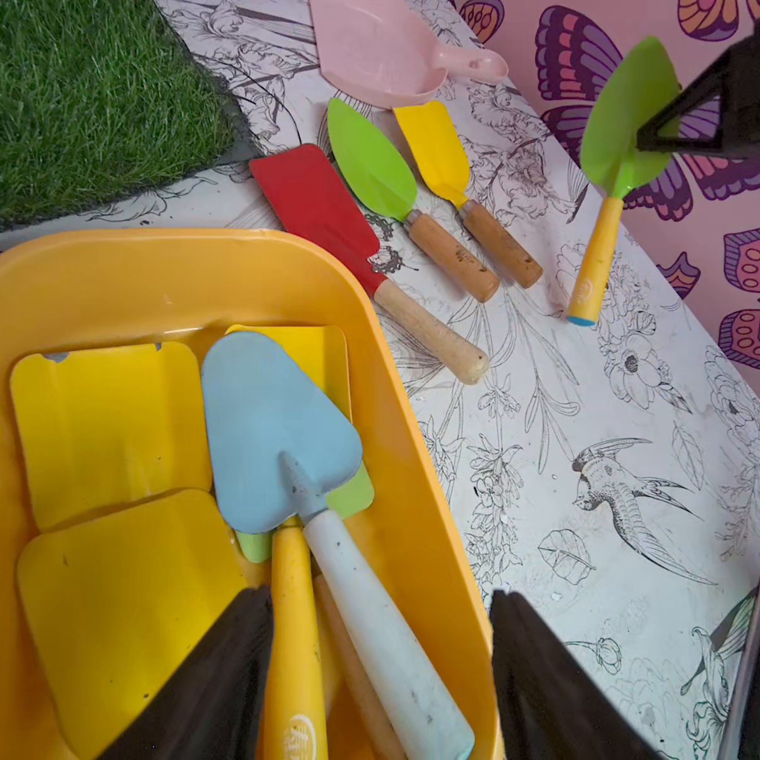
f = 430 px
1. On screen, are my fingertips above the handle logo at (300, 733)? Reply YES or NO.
YES
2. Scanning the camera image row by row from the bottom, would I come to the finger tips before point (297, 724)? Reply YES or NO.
NO
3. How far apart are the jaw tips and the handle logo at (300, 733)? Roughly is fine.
10cm
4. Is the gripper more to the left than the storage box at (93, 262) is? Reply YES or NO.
NO
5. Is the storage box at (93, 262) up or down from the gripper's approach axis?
up
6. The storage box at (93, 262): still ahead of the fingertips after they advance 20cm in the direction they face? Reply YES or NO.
NO
